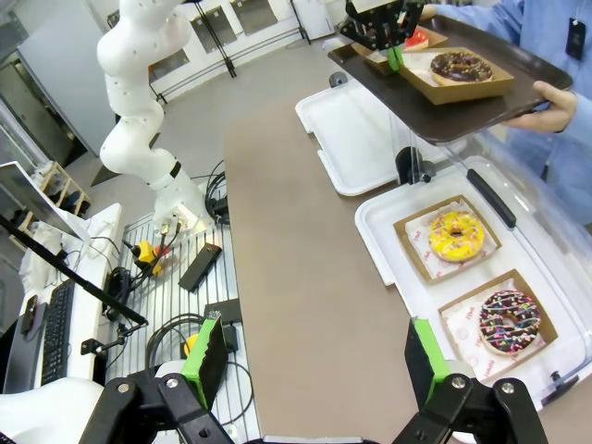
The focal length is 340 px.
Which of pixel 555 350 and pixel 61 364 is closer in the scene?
pixel 555 350

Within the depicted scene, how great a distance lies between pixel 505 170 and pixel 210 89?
371.3 cm

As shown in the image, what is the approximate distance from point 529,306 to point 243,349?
574 millimetres

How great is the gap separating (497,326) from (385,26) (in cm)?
42.8

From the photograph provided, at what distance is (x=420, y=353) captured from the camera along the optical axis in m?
0.109

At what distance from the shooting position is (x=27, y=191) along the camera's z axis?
785mm

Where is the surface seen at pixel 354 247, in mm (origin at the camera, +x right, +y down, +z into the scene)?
(105, 33, 601)

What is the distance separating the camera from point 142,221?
3.841 feet

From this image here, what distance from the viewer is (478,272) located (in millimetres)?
469

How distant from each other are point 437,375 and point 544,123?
1.374 ft

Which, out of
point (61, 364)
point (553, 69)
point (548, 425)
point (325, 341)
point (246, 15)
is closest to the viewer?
point (548, 425)

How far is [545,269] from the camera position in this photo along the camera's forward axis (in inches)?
16.63

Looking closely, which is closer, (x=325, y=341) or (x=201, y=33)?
(x=325, y=341)

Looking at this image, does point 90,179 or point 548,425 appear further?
point 90,179

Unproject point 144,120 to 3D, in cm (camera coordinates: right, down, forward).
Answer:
(-39.4, -28.1, 77.8)

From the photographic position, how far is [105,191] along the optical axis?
3.104 meters

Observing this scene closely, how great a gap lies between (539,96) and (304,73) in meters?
2.978

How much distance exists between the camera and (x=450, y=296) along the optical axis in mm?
465

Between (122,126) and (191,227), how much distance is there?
380 mm

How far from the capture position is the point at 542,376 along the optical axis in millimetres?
332

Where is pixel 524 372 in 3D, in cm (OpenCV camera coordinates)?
(30.6, 19.2, 34.6)

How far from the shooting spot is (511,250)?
46.6 cm

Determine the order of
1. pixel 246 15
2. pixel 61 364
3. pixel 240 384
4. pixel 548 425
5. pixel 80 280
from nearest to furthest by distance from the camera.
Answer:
pixel 548 425
pixel 80 280
pixel 240 384
pixel 61 364
pixel 246 15
